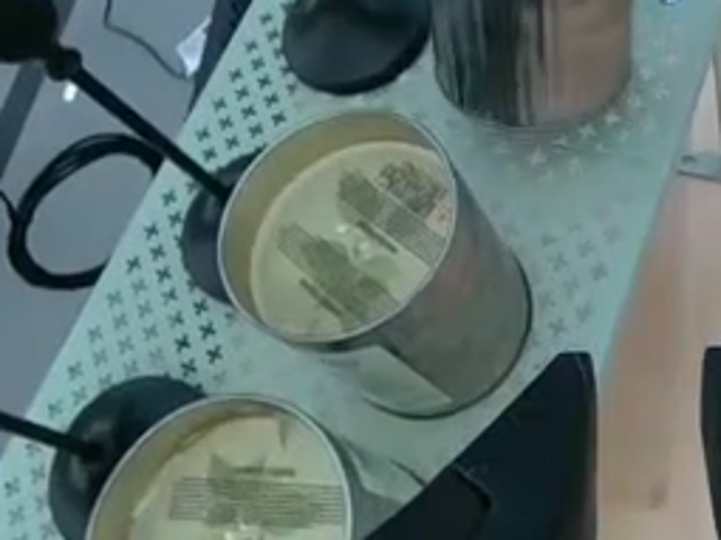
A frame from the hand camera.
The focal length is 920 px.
Tell me by how much the surface at x=357, y=400 is farther from the camera than the surface at x=569, y=473. (Unit: centimeters) Answer: Approximately 27.1 centimetres.
camera to the surface at x=422, y=236 distance pls
(Unit: centimeters) Answer: 27.8 centimetres.
how far the surface at x=442, y=493 from the surface at x=671, y=103
(Unit: centimeters) Answer: I'd say 30.6 centimetres.
Where along the depth axis is the surface at x=442, y=493, counting from the camera, in centimeters? Answer: That's 7.1 centimetres.
distance from camera to the surface at x=40, y=35, in centimeters? Answer: That's 26.2 centimetres.
Which one is less deep in the scene, the surface at x=329, y=103 or the surface at x=671, y=103? Answer: Pretty sure it's the surface at x=671, y=103.
What is the direct line distance between the surface at x=422, y=236 and the surface at x=329, y=103, in centimeters? Answer: Just about 14.7 centimetres.
